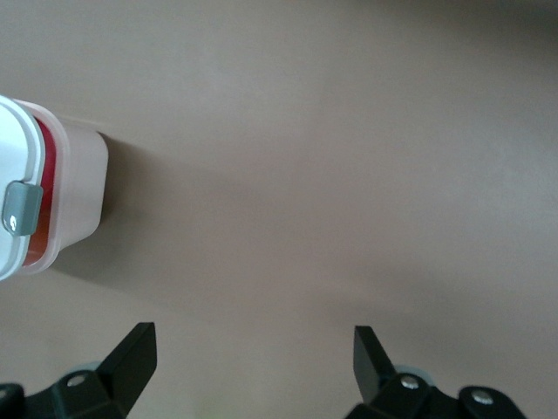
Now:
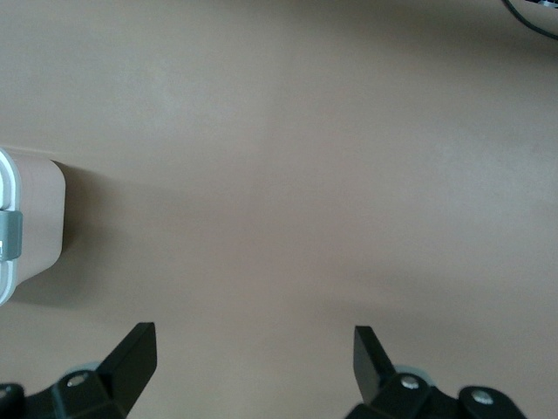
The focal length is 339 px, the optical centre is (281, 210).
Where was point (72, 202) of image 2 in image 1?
[113, 174]
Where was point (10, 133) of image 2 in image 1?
[57, 101]
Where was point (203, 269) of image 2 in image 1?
[238, 252]
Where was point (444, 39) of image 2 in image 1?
[517, 26]
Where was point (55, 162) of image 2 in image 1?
[99, 133]
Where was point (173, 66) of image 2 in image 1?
[224, 42]
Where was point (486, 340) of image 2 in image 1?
[528, 353]
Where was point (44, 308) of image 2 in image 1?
[79, 277]
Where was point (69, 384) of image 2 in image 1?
on the gripper
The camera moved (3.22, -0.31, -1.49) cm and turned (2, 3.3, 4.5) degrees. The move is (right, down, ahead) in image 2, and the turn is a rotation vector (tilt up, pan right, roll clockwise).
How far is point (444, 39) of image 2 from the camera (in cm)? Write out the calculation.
Same point in image 1: (517, 26)
Lens distortion: small
With the camera's turn undone = (517, 26) rotated by (-2, -3.3, -4.5) degrees = (472, 31)
Disparity in x = 472 − 444 = 28 px
Pixels from centre = 472 − 281 = 191 px
Depth = (focal length × move right − pixels from centre × move ahead) ÷ disparity = (339 × 3.22 − 191 × (-1.49)) ÷ 28 = (1091.58 − (-284.59)) ÷ 28 = 1376.17 ÷ 28 = 49.1 cm
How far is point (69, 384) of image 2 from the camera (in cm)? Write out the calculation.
Same point in image 1: it moves with the camera, so can't triangulate
Depth by eye ≈ 10.9 cm
